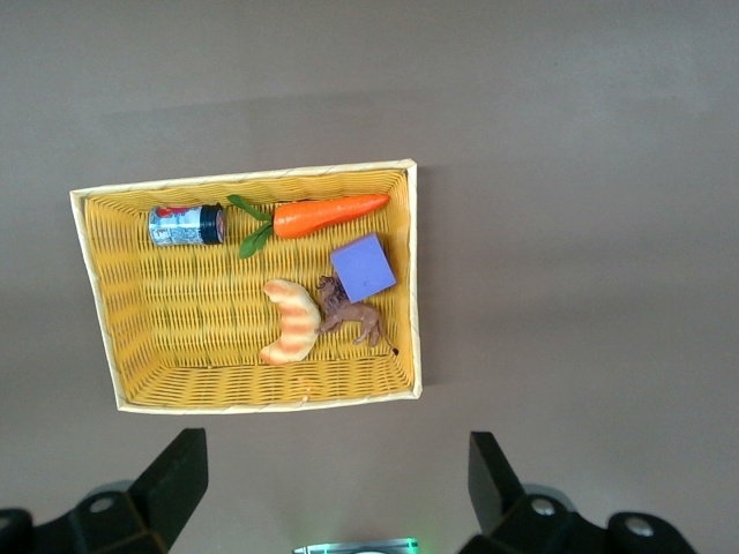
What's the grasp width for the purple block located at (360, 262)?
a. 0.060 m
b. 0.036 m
a
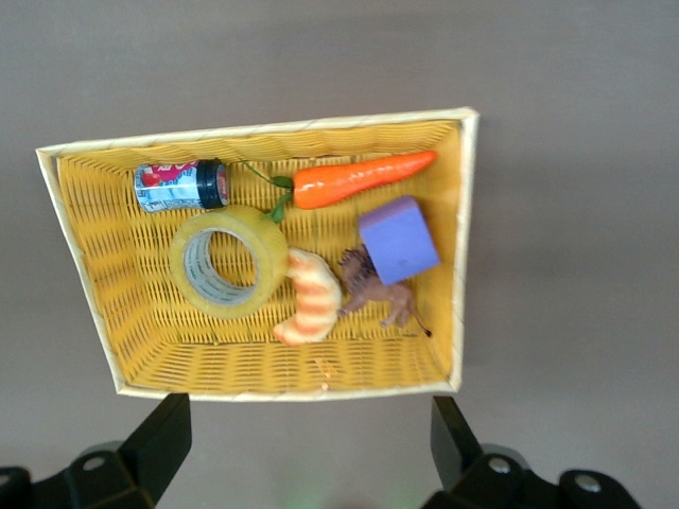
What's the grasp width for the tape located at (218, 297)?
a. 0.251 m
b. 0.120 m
b
